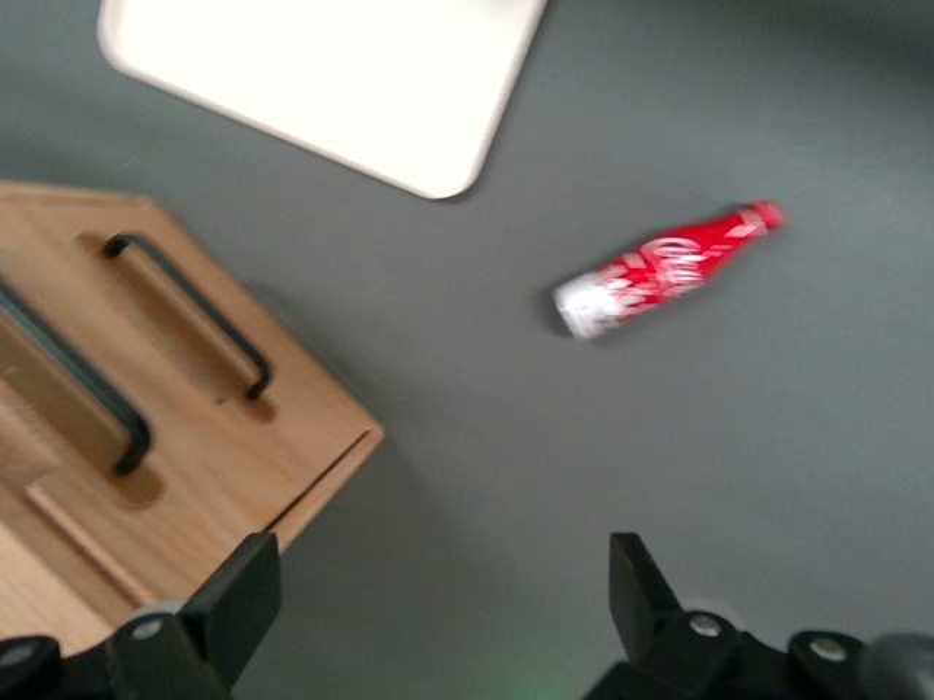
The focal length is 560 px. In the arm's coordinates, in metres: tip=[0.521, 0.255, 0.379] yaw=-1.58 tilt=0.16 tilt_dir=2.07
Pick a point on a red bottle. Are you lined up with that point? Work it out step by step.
Red bottle: pixel (669, 267)
Spot straight below the gripper: (523, 321)
Gap right in the picture ≈ 0.125 m
Gap up in the picture ≈ 0.053 m
Picture right, in the arm's axes = (cos(yaw), sin(yaw)) = (cos(-1.58), sin(-1.58)) = (-0.009, -1.000)
Picture up, in the arm's axes = (-sin(yaw), cos(yaw)) = (1.000, -0.009)
Move = gap right × picture right + gap up × picture up = 0.125 × (-0.009, -1.000) + 0.053 × (1.000, -0.009) = (0.052, -0.125) m
Goal = tip + move = (0.521, 0.255) + (0.052, -0.125) = (0.573, 0.130) m
Length of the move = √(0.052² + (-0.125)²) = 0.135 m
Lined up (within 0.02 m)? 0.135 ≥ 0.02, so no
